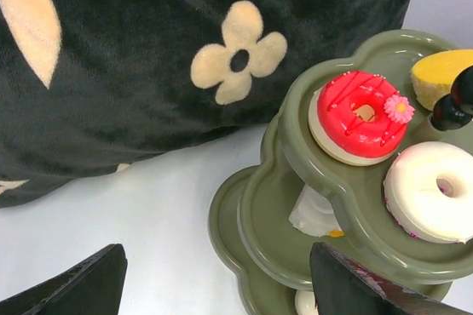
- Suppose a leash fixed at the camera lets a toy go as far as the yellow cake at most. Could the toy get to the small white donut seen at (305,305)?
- No.
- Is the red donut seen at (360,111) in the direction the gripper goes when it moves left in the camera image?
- No.
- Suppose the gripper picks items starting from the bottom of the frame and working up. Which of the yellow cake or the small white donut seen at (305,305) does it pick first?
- The small white donut.
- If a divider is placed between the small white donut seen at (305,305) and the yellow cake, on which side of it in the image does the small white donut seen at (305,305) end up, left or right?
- Left.
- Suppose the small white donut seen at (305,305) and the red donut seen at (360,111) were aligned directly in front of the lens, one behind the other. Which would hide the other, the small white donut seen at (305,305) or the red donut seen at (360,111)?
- The red donut.
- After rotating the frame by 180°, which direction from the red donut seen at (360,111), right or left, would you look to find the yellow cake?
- Left.
